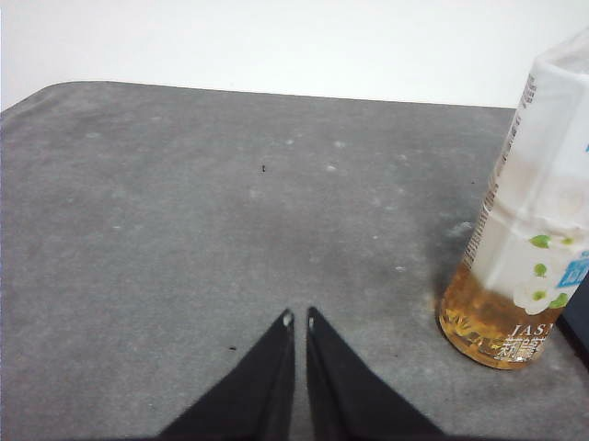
the spot at (494, 277) depth (from camera): 0.22 metres
nearer of the spot at (295, 195) and the spot at (94, 312): the spot at (94, 312)
the spot at (256, 194) or the spot at (527, 31) farther away: the spot at (527, 31)
the spot at (285, 262) depth value: 0.33 metres
